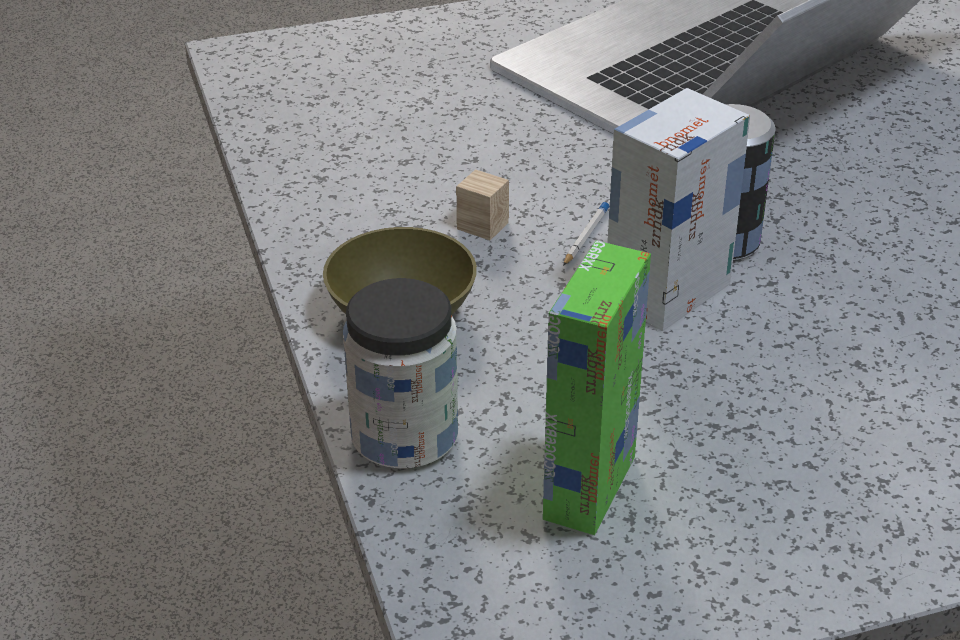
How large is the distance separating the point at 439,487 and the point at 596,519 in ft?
0.39

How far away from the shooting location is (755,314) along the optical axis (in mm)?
1242

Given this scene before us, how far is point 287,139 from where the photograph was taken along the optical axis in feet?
4.81

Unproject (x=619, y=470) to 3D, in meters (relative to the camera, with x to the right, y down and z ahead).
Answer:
(0.099, 0.107, 1.067)

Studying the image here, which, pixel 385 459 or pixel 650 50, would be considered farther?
pixel 650 50

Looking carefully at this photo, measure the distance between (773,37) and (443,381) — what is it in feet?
1.48

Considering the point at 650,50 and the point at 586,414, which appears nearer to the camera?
the point at 586,414

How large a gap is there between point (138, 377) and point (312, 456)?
327mm

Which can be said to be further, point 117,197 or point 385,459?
point 117,197

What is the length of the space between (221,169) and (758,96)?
1.44 metres

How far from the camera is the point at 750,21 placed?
1.63 meters

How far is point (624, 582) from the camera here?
1010 millimetres

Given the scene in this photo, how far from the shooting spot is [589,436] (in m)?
0.99

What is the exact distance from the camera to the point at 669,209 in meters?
1.16

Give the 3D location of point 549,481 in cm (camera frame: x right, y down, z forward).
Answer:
(4.8, 11.1, 103.1)

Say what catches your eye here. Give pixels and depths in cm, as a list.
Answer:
- block (482, 204): 130.9 cm
- box (679, 198): 115.0 cm

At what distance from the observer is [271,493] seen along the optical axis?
81.06 inches

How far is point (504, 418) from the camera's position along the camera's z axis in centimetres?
114.2
